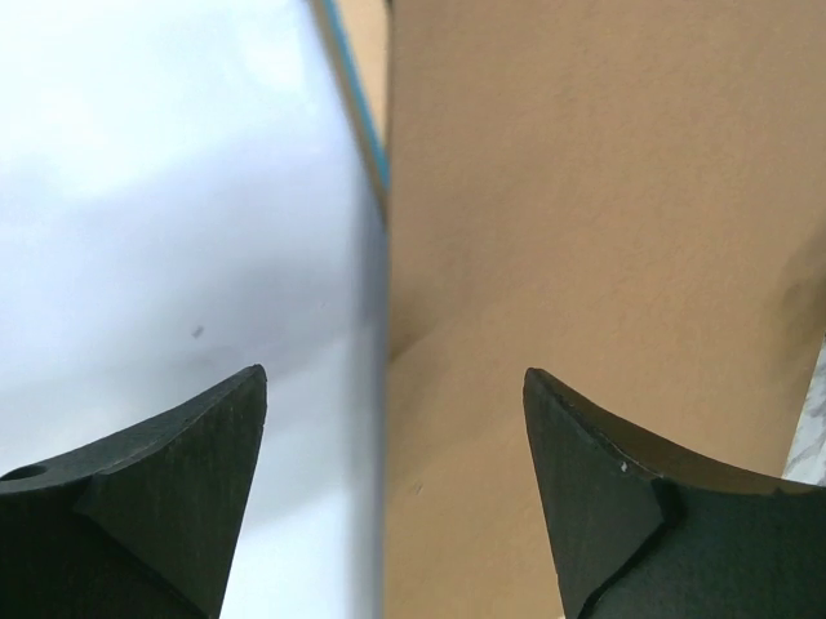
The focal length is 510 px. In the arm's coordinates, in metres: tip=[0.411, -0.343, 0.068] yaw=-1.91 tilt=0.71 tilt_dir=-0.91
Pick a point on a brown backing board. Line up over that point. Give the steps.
Brown backing board: pixel (609, 187)
Where the gripper would land: (345, 333)
Gap right in the picture ~ 0.109 m
Gap up in the picture ~ 0.052 m
Picture right, in the arm's axes = (cos(yaw), sin(yaw)) = (cos(-1.91), sin(-1.91)) = (-0.333, -0.943)
Picture up, in the arm's axes = (-sin(yaw), cos(yaw)) = (0.943, -0.333)
Move = gap right * picture right + gap up * picture up = 0.109 * (-0.333, -0.943) + 0.052 * (0.943, -0.333) = (0.013, -0.120) m
Target = tip + move = (0.411, -0.343) + (0.013, -0.120) = (0.424, -0.463) m
Length of the move = sqrt(0.013**2 + (-0.120)**2) = 0.121 m
Lined up before the move (within 0.02 m)? 0.121 >= 0.02, so no
